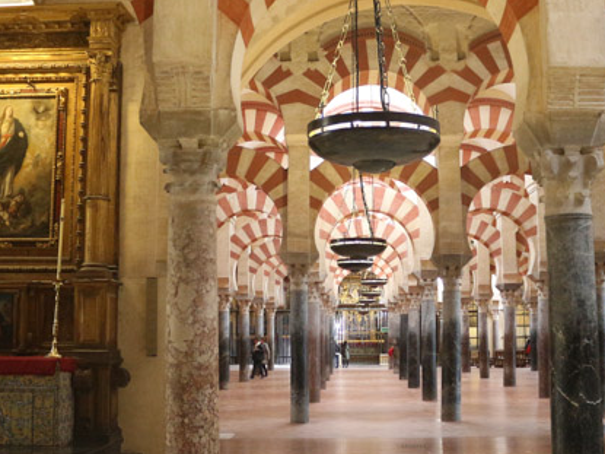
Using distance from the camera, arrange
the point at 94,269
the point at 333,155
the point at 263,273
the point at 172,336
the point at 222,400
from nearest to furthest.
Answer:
the point at 172,336, the point at 333,155, the point at 94,269, the point at 222,400, the point at 263,273

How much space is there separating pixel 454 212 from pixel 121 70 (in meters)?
5.33

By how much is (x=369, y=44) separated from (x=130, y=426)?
6.22 metres

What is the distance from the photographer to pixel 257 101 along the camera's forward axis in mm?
13813

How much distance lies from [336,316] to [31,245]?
101ft

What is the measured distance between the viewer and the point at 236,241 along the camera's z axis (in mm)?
21752

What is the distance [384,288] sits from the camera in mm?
34852

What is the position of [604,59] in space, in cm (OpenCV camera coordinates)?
(154, -85, 454)

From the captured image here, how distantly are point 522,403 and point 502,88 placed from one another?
4628 millimetres

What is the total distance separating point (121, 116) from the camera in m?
7.54

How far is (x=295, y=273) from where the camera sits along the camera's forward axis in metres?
12.1

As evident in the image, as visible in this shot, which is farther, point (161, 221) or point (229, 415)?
point (229, 415)

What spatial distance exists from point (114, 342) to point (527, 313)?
23.9 metres

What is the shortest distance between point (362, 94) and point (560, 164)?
1000 centimetres

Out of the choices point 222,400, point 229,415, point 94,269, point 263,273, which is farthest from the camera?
point 263,273

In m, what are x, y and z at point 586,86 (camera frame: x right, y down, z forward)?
(1.45, -0.71, 4.54)

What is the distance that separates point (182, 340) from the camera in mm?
4503

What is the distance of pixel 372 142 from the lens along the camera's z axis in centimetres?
538

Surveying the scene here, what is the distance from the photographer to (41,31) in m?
7.60

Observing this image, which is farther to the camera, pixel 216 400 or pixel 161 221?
pixel 161 221

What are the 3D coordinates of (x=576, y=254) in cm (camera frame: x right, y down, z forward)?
(139, 14, 455)

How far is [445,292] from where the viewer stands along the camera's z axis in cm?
1205
